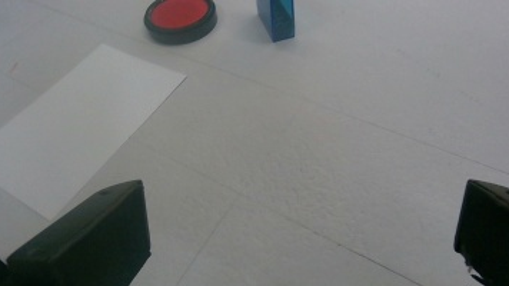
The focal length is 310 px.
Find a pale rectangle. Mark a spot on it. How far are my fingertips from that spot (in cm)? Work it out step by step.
Where the fingertips would meet: at (297, 189), depth ≈ 11.2 cm
Pale rectangle: at (45, 153), depth ≈ 23.4 cm
Ahead = object depth - fingertip depth = 23.4 - 11.2 = 12.2 cm
Right of the fingertips ≈ -18.1 cm
Down from the fingertips ≈ -2.0 cm
Distance = √(ahead² + right² + down²) = √(12.2² + (-18.1)² + (-2.0)²) = 21.9 cm
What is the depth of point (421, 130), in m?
0.217
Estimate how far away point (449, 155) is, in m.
0.205
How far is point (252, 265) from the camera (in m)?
0.179
